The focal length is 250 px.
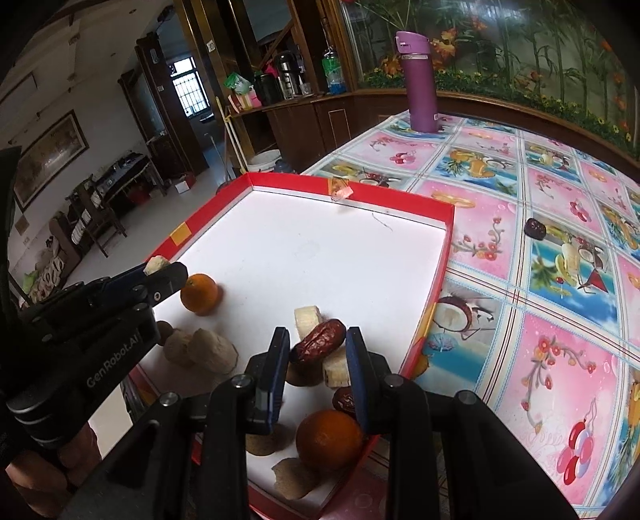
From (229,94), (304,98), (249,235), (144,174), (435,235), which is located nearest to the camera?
(435,235)

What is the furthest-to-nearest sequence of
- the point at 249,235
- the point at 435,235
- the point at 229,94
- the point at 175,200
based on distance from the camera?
the point at 175,200
the point at 229,94
the point at 249,235
the point at 435,235

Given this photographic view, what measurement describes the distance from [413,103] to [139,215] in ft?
11.876

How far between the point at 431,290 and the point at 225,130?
212.8 centimetres

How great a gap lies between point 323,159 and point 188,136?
3509 millimetres

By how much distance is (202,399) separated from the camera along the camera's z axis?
0.231ft

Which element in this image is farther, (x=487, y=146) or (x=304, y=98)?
(x=304, y=98)

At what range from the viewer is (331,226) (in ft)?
0.783

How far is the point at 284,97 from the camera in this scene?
1.394 metres

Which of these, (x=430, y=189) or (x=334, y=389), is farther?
(x=430, y=189)

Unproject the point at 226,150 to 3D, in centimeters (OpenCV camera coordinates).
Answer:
(-81.6, -108.2, 193.0)

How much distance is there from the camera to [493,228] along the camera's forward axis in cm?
19.9

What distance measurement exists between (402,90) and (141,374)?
1.438 m

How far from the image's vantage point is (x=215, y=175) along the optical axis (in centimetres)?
283.2

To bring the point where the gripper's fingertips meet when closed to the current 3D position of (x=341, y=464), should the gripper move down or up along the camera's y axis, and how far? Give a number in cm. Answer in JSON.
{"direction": "down", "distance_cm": 5.1}

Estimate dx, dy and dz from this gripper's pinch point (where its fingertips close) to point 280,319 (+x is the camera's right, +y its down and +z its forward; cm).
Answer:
(-2.8, -0.1, 4.7)

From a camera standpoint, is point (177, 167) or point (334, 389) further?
point (177, 167)

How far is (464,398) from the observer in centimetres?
6.4

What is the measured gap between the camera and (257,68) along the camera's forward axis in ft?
4.842

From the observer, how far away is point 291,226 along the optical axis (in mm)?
250

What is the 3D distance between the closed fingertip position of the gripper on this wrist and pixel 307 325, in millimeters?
13

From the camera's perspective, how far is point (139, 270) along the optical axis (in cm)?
14.1

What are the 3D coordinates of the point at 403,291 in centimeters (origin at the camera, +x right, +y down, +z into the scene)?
(6.4, 1.5, 17.4)

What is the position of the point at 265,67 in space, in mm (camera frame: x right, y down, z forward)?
(-397, -1568, 1396)

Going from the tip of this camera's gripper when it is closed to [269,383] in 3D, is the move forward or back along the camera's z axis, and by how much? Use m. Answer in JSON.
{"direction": "back", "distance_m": 0.052}

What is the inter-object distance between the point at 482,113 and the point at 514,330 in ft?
3.985

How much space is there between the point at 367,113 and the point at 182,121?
2.854m
